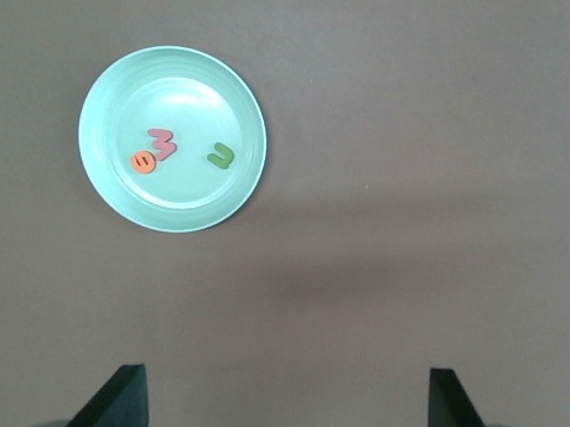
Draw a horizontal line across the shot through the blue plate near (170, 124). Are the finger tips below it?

yes

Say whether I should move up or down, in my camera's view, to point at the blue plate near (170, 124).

up

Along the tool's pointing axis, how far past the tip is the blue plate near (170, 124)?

approx. 38.0 centimeters

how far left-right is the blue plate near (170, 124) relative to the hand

left by 15.5 centimeters

